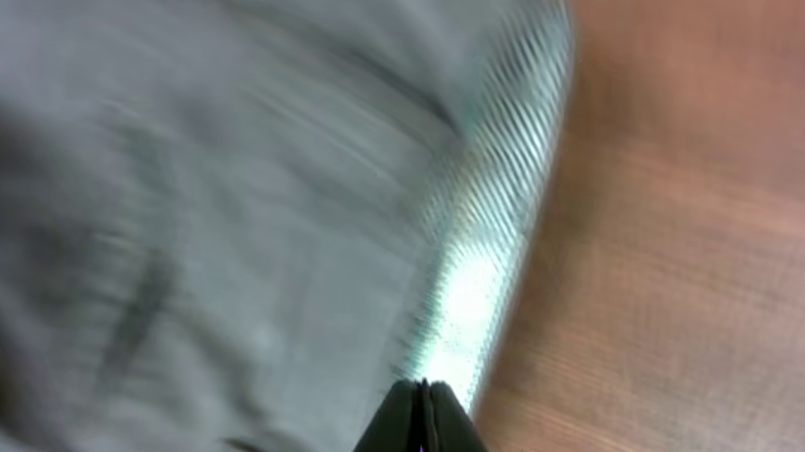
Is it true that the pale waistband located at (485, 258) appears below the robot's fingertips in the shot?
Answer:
nope
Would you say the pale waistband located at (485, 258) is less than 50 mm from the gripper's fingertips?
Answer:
nope
